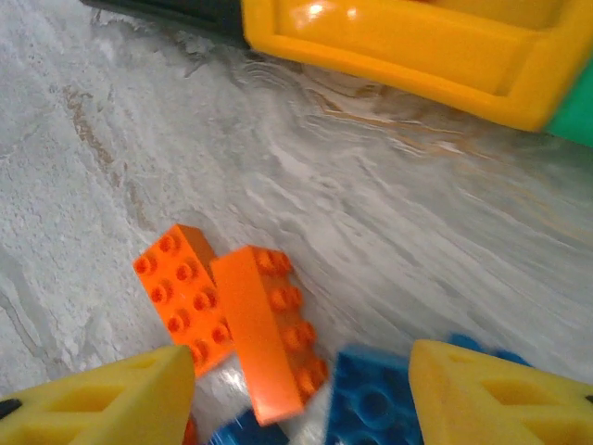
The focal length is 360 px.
Estimate how far point (180,120) lies from the blue brick at (371,408) in the physical scene. Reply in plain English.
Answer:
It's about 17.0 centimeters.
Estimate how far point (427,101) lies from point (241,192) in the physical scene. Reply in plain English.
Answer:
It's about 9.7 centimeters.
Estimate how far point (275,25) lies from point (179,329) in the physical scene. Reply in plain English.
Answer:
It's about 13.3 centimeters.
Estimate how far point (362,239) lies from point (545,405) in the physical scene. Reply in plain English.
Answer:
It's about 10.1 centimeters.
At what distance from the camera does the blue brick at (371,408) appear? Reply in plain English.
Answer:
Estimated at 12.8 centimeters.
Depth check: which is nearer the camera, point (179,329) or point (241,192)? Reply in plain English.
Answer:
Point (179,329) is closest.
point (545,405) or point (362,239) nearer to camera
Reply in plain English.
Answer:
The closer one is point (545,405).
How far is point (427,101) from me, looking through this camera? Reply in plain English.
Answer:
Close to 15.9 centimeters.
